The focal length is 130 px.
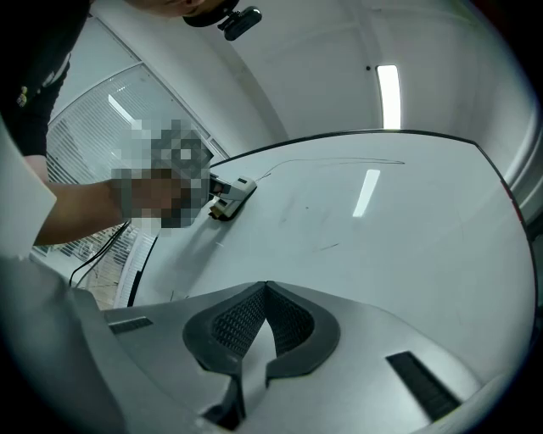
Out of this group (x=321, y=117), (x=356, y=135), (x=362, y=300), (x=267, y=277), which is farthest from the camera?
(x=321, y=117)

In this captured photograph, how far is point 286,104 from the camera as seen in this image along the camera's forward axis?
4.431 ft

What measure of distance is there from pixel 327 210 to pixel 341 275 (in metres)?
0.104

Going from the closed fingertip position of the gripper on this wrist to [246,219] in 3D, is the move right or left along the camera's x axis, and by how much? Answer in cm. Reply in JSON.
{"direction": "left", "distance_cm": 4.6}

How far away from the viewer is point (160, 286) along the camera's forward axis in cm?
28.2

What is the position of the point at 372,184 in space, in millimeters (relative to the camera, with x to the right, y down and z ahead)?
(180, -56, 189)

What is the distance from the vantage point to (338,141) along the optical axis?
0.925 feet

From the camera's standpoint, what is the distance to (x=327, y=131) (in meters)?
1.508

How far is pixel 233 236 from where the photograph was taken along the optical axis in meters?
0.265

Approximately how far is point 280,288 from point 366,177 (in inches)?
9.49

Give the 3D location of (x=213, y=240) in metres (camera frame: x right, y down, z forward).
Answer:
(-0.136, 0.058, 0.285)

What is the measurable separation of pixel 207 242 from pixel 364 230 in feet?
1.055

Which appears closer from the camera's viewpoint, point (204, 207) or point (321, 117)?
point (204, 207)

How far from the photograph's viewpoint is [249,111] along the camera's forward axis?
1436 mm

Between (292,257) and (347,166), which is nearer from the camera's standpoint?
(292,257)

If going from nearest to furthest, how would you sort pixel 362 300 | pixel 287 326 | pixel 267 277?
pixel 287 326 < pixel 362 300 < pixel 267 277

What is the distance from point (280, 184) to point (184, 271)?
32.1 cm

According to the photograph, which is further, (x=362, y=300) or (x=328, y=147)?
(x=328, y=147)

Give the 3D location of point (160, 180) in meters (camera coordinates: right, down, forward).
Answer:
(-0.173, -0.055, 0.160)

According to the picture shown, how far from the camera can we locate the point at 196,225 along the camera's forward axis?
353mm

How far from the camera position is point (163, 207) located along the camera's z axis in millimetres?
182

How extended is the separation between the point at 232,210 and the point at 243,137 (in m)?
1.504

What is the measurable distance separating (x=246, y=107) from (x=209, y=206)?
68.76 inches

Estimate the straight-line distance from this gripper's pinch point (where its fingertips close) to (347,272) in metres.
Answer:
0.115

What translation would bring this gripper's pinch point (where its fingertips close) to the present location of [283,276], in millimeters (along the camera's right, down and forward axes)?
(26, 37, 71)

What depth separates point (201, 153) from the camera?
164 mm

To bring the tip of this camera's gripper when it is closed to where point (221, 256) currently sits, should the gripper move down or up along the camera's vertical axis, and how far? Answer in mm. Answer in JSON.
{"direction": "down", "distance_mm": 30}
